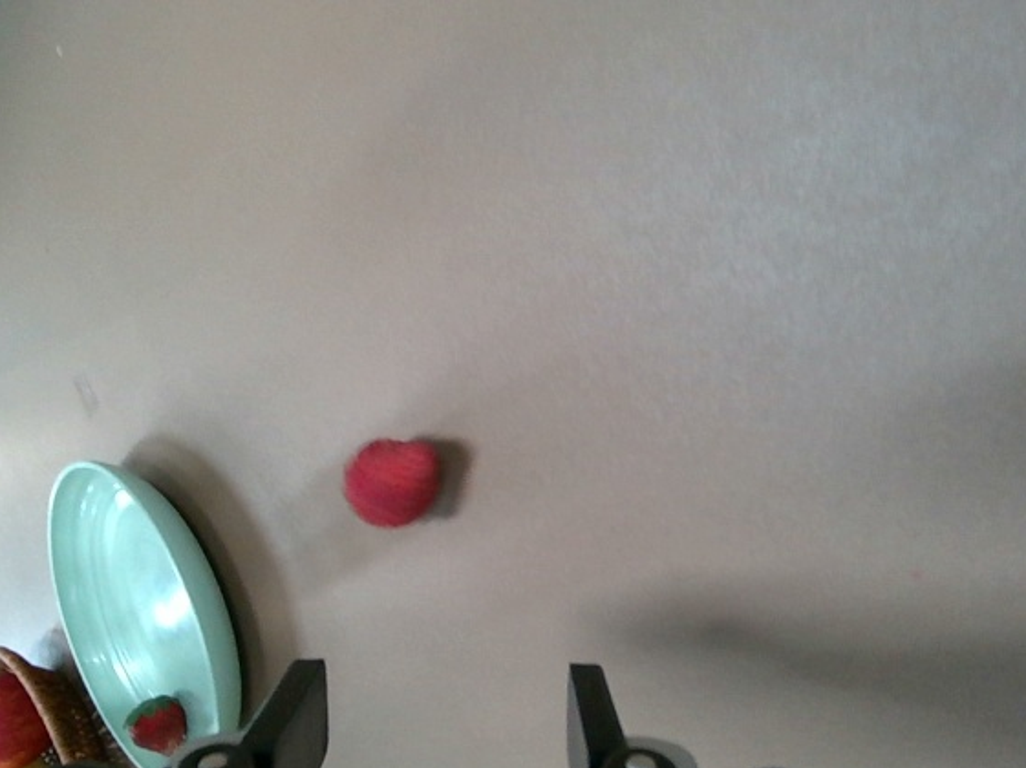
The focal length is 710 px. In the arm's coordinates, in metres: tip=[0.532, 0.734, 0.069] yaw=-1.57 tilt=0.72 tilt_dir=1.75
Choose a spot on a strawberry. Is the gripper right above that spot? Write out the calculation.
Strawberry: at (156, 723)
Going straight down, the gripper lands at: (602, 599)
Gap right in the image ≈ -0.282 m
Gap up in the image ≈ -0.156 m
Image right, in the arm's axes = (cos(yaw), sin(yaw)) = (cos(-1.57), sin(-1.57)) = (0.001, -1.000)
Image up, in the arm's axes = (-sin(yaw), cos(yaw)) = (1.000, 0.001)
Move = gap right × image right + gap up × image up = -0.282 × (0.001, -1.000) + (-0.156) × (1.000, 0.001) = (-0.156, 0.282) m
Target = tip + move = (0.532, 0.734) + (-0.156, 0.282) = (0.376, 1.016) m
Length of the move = √((-0.156)² + 0.282²) = 0.322 m
Lined up (within 0.02 m)? 0.322 ≥ 0.02, so no
